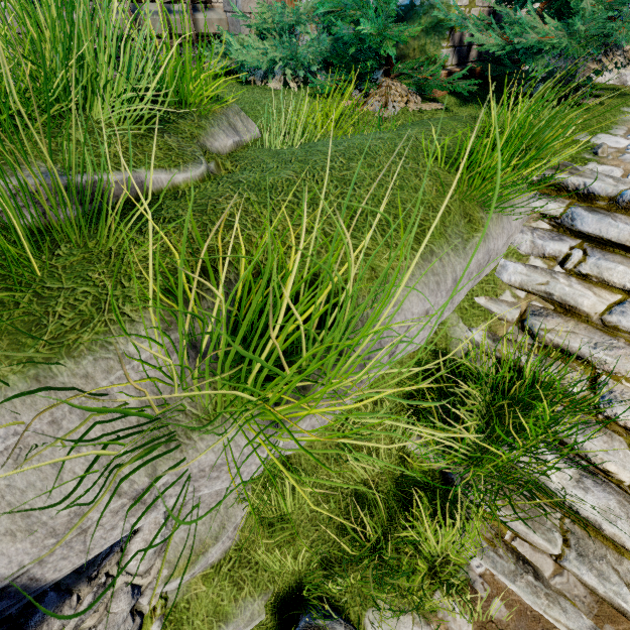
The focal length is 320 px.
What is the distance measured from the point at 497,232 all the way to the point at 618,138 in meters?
2.65

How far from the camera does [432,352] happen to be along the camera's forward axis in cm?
291

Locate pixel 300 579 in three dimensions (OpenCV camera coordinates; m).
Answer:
(-0.11, 2.02, 2.49)

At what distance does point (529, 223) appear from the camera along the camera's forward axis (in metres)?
3.22

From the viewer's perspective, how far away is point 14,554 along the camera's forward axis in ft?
3.48

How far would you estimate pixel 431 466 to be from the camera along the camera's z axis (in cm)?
263

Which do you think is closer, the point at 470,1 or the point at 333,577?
the point at 333,577

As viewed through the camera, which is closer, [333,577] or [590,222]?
[333,577]

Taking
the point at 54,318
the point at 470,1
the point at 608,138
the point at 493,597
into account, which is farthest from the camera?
the point at 470,1

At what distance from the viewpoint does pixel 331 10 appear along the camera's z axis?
3997 mm

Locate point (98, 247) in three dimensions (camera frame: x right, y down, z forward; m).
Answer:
(-0.97, -0.30, 1.43)

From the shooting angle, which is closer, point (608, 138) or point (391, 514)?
point (391, 514)

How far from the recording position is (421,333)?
6.15ft

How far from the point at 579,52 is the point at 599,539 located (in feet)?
14.1

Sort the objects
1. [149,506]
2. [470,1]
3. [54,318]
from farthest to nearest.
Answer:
[470,1]
[54,318]
[149,506]

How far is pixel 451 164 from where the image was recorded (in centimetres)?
256

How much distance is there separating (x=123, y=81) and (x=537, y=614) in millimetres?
4341

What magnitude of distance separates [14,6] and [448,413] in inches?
144

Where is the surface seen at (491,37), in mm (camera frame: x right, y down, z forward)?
(1862, -2928, 3394)

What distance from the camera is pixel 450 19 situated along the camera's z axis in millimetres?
3834

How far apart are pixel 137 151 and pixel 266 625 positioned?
3.45 m

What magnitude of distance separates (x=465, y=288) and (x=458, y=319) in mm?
991

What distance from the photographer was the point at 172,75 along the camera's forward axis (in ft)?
7.61
